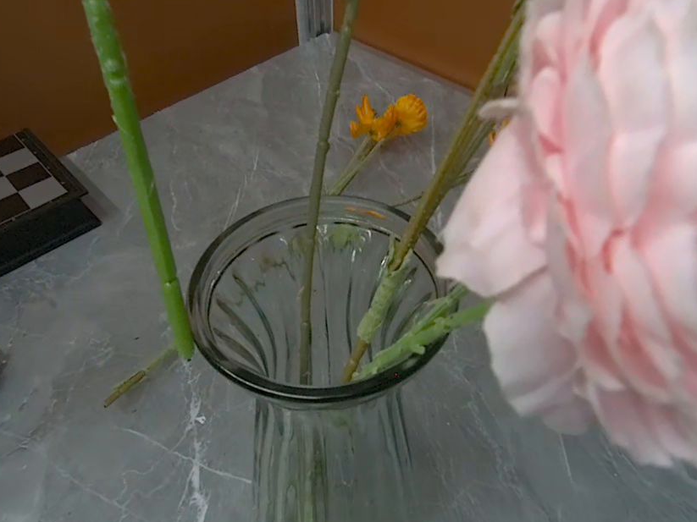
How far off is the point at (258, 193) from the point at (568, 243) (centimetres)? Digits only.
56.1
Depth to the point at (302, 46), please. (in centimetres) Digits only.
86.6
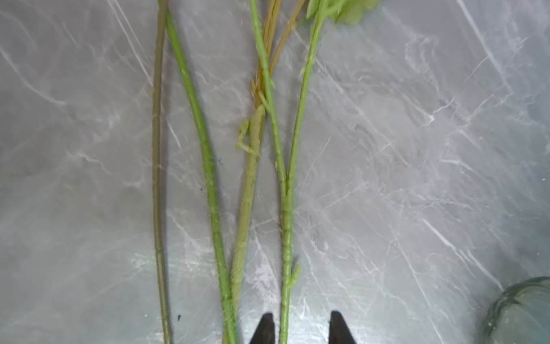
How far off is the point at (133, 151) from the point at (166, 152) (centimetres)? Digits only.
1.8
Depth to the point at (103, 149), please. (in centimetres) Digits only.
17.0
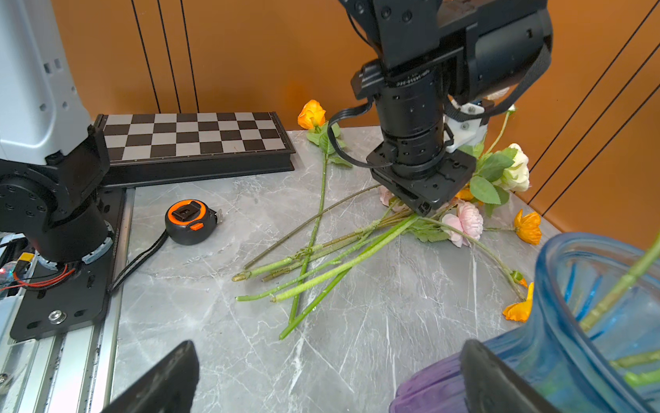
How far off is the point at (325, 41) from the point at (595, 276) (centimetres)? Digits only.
60.6
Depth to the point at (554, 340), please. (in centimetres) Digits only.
10.7
